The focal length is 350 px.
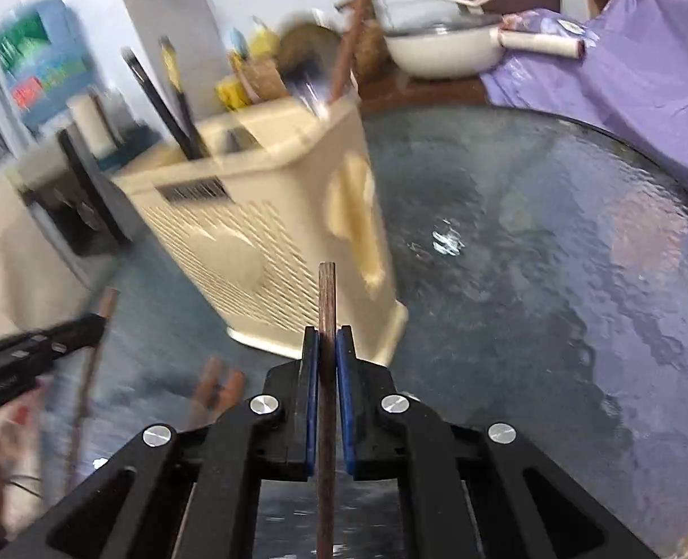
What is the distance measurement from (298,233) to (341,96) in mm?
62

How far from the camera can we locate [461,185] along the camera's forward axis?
0.351 metres

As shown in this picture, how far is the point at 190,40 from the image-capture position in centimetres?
84.1

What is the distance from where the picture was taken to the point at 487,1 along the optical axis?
56.7 centimetres

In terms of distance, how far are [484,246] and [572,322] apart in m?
0.104

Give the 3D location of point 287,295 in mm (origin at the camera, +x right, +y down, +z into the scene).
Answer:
(-31, 9, 189)

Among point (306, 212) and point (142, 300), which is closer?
point (306, 212)

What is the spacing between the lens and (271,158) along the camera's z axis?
11.5 centimetres

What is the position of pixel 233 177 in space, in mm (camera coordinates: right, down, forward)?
(-44, -41, 131)

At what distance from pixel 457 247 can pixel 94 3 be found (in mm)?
1129

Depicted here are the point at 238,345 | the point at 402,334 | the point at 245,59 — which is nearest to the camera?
the point at 402,334

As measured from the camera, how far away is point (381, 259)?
197mm

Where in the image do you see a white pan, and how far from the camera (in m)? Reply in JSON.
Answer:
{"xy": [444, 46], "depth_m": 0.552}

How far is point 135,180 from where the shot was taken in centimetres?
16.4

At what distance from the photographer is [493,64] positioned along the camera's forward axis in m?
0.578

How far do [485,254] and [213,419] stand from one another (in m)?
0.248

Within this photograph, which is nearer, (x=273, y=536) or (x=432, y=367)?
(x=273, y=536)

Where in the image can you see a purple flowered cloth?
(665,73)

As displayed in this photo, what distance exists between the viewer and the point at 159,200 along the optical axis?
168mm
